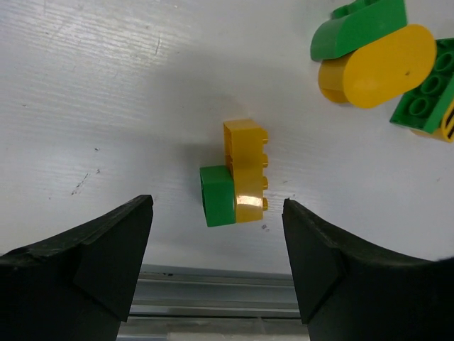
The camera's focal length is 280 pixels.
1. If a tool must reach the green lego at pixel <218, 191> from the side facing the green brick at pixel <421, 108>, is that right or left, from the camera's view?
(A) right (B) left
(A)
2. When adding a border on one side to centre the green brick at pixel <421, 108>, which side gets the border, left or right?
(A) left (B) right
(B)
